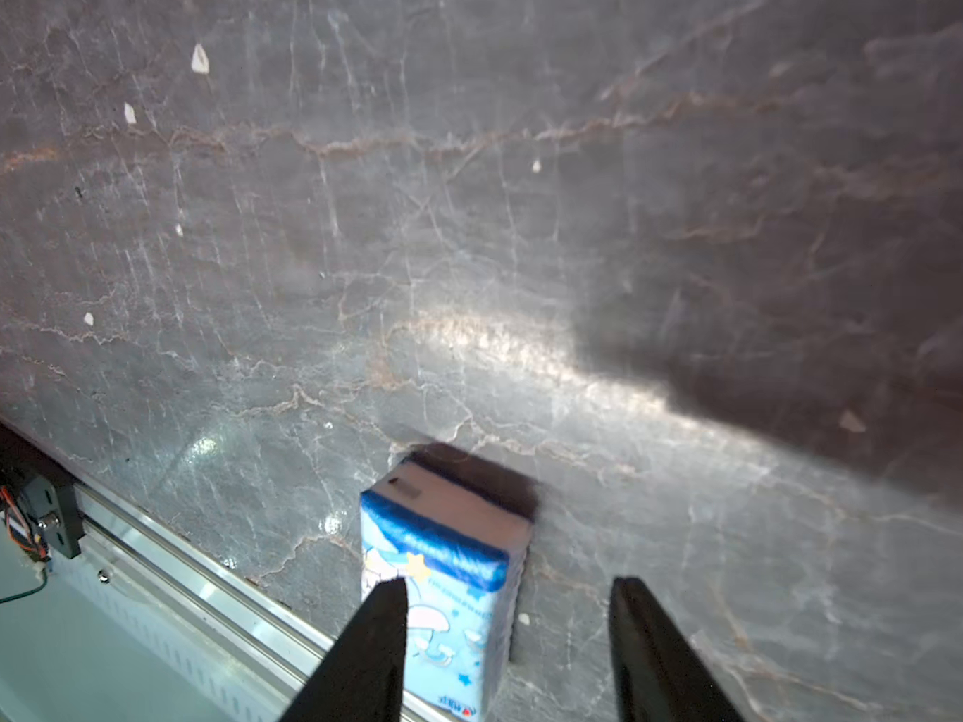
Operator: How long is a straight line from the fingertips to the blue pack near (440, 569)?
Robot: About 55 mm
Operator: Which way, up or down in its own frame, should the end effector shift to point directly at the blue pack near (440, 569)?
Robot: Down
